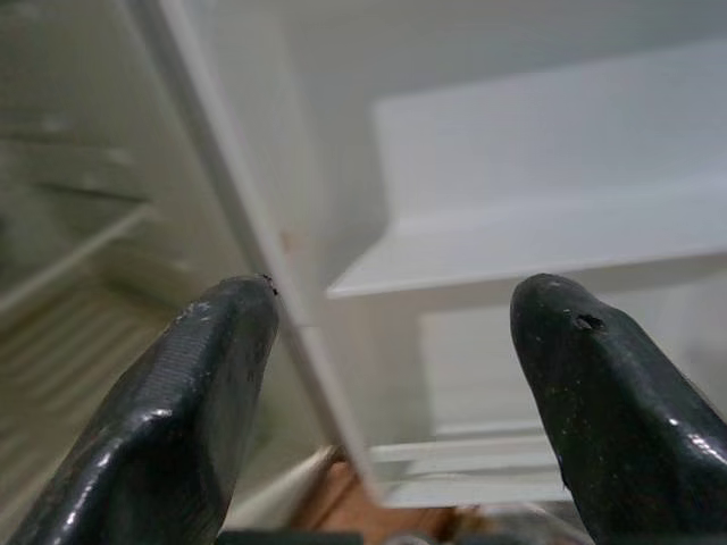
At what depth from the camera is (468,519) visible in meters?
0.766

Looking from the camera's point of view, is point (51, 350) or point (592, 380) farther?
point (51, 350)

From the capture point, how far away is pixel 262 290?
92mm

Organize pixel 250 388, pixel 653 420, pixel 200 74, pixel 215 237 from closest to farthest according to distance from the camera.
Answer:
pixel 653 420
pixel 250 388
pixel 200 74
pixel 215 237

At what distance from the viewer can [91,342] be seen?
53.7 cm

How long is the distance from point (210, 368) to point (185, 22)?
0.657ft

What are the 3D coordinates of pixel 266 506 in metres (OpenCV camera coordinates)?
(-0.132, 0.309, 0.603)

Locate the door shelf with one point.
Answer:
(535, 244)

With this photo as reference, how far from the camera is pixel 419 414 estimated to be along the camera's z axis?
1.733 ft

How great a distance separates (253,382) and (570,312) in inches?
2.23

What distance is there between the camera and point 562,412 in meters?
0.080

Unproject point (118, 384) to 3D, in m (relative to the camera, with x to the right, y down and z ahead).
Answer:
(-0.034, 0.015, 0.062)

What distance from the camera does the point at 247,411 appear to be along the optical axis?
82 mm

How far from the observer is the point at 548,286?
0.089m

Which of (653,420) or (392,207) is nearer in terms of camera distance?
(653,420)

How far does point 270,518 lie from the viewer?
0.591 m

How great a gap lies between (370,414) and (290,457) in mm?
282

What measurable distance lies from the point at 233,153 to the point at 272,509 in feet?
1.694
